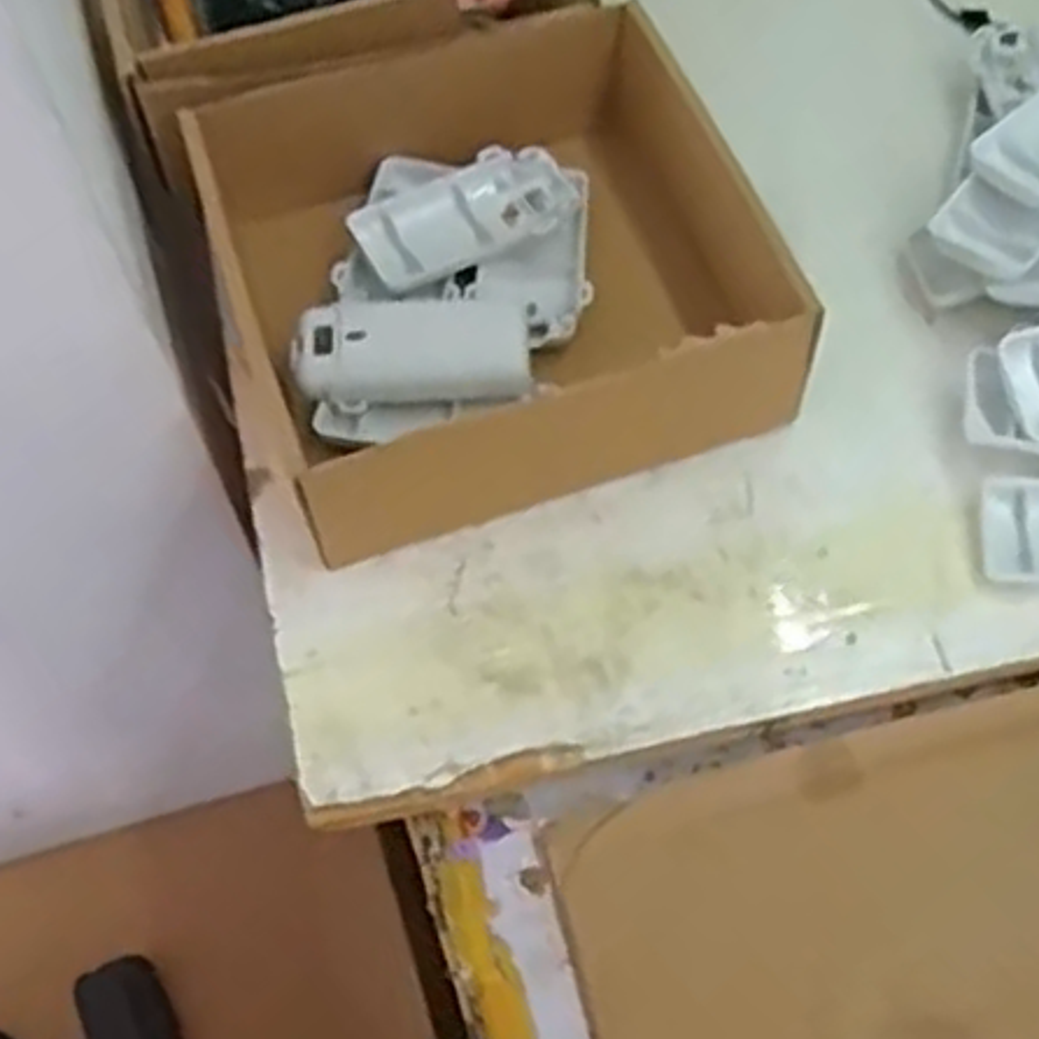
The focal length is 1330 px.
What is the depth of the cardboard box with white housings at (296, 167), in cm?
53.7
